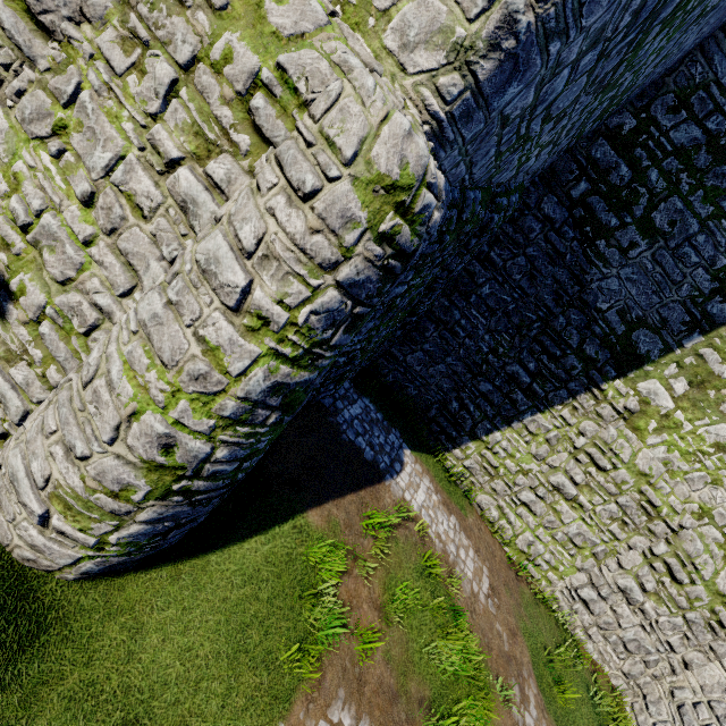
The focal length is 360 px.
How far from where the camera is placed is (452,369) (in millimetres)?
11086

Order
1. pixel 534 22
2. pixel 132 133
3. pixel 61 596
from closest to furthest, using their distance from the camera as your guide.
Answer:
1. pixel 534 22
2. pixel 132 133
3. pixel 61 596

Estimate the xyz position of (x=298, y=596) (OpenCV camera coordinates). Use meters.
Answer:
(-0.99, 3.61, 5.62)

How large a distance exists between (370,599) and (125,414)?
5.62m

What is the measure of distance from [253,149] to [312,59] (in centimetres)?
82

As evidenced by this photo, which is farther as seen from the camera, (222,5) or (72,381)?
(72,381)

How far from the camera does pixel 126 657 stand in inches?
161

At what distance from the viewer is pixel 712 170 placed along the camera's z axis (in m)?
8.70

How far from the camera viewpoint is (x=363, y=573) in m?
6.37

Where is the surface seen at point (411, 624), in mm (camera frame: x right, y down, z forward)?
(926, 5022, 6973)

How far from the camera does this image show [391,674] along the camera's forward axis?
241 inches

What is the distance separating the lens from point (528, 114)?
14.3 ft

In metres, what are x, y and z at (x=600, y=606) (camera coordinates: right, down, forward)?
(7.42, 7.59, 11.33)

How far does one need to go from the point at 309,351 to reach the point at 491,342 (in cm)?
864

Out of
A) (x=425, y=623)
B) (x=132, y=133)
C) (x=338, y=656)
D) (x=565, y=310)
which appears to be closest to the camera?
(x=132, y=133)

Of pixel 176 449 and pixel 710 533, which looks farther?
pixel 710 533

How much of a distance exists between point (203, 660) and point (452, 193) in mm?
6795

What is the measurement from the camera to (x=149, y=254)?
11.1 feet

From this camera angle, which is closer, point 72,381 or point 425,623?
point 72,381

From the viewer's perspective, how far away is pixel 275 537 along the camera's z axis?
5777 millimetres

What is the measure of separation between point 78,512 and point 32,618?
55.8 inches

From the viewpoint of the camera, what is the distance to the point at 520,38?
2980 mm

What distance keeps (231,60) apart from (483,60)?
2.10 metres
